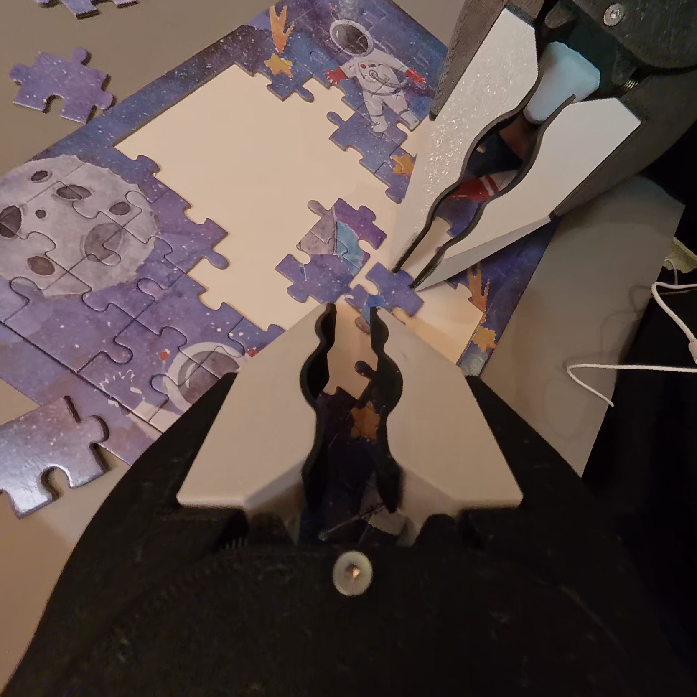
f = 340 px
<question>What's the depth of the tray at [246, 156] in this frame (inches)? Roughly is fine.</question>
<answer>About 7 inches.</answer>
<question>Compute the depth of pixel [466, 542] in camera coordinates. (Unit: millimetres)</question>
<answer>About 63 millimetres.</answer>
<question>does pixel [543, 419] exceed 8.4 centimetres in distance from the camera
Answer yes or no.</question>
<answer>Yes.</answer>
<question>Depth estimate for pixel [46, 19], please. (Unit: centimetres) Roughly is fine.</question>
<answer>About 16 centimetres.</answer>
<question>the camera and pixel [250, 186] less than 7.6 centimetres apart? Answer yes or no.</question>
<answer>No.</answer>
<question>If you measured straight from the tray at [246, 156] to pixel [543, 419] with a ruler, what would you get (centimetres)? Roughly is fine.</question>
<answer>About 20 centimetres.</answer>
